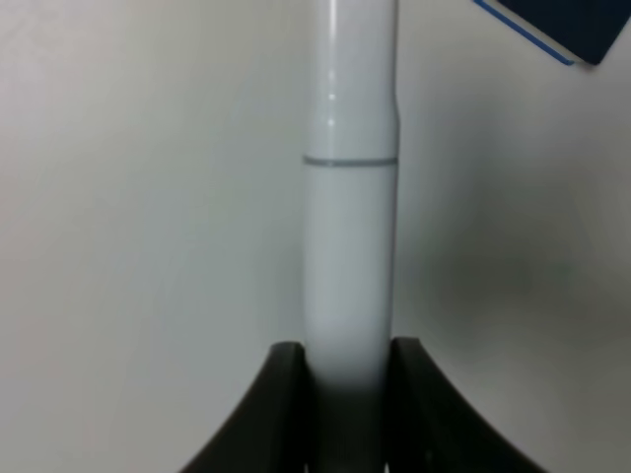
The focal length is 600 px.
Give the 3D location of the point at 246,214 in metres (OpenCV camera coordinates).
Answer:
(-0.034, -0.012, 0.276)

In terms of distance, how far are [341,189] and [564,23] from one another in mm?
188

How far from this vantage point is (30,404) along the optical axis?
0.294m

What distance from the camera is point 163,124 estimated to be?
263 mm

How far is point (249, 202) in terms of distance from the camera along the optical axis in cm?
27.4

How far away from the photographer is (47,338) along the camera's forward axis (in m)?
0.286

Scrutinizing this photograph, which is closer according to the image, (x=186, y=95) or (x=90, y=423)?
(x=186, y=95)

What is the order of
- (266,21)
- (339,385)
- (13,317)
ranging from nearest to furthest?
(339,385)
(266,21)
(13,317)

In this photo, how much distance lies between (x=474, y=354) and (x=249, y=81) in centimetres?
17.2

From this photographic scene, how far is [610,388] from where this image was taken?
0.316m

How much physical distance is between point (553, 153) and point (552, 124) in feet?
0.043

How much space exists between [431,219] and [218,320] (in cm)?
11.3

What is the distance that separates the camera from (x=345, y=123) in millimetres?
101

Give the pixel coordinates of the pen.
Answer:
(350, 197)

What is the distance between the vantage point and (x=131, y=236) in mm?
275

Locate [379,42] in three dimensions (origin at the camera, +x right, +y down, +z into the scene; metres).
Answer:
(0.010, -0.033, 0.100)

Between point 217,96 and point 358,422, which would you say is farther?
point 217,96

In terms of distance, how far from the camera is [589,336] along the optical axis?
0.306m
